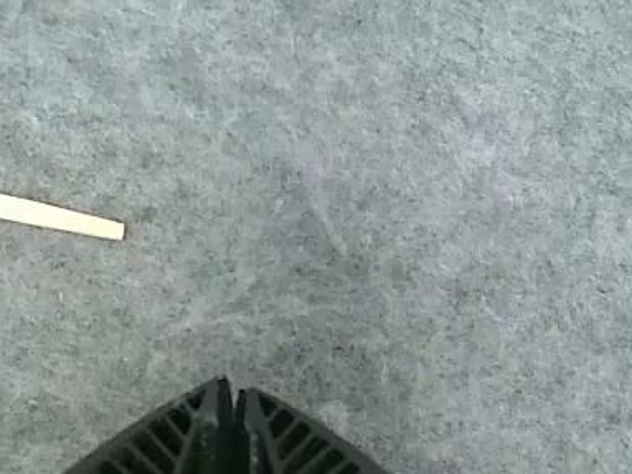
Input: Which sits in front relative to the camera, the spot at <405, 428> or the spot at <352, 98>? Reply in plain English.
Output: The spot at <405, 428>, by the look of it.
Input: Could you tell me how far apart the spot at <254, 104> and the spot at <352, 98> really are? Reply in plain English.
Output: It's about 3.4 centimetres.
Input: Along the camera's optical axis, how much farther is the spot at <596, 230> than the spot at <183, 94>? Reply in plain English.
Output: Roughly 4.6 centimetres.
